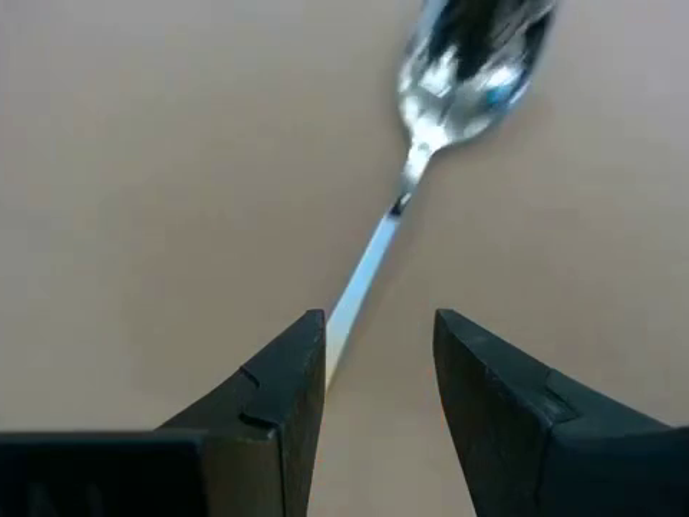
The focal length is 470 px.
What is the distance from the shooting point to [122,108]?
15.8 centimetres

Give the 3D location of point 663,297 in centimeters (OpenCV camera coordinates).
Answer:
(10.1, 1.2, 14.7)

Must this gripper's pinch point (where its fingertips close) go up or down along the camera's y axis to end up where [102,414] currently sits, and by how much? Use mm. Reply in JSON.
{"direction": "down", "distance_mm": 38}

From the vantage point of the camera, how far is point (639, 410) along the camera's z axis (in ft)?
0.49

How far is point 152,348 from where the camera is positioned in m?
0.16

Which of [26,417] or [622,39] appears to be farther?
[26,417]

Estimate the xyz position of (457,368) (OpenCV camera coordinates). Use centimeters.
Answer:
(2.1, 2.1, 9.0)

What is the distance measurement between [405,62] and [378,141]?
0.086ft

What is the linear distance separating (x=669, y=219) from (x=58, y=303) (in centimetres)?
20.6

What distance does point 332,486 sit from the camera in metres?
0.16

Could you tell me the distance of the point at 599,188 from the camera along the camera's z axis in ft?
0.48

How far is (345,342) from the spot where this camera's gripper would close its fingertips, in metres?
0.05

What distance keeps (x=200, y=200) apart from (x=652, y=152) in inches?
5.73

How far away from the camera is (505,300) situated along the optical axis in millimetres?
151

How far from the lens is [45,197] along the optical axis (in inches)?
6.40

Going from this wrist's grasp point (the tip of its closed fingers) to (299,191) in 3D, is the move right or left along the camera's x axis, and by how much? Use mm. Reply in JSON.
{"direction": "left", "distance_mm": 26}

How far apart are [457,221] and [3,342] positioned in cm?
16.5

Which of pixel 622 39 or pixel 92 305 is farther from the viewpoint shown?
pixel 92 305

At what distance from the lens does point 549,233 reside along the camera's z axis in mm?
149

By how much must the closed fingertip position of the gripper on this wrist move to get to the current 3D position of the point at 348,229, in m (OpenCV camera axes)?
(-0.010, -0.027, 0.045)

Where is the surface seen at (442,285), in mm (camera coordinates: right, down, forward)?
(32, 9, 153)

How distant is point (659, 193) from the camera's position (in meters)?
0.14

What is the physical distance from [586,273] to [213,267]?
0.400 ft

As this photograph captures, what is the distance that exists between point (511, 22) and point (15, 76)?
0.546 feet

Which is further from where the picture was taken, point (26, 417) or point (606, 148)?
point (26, 417)
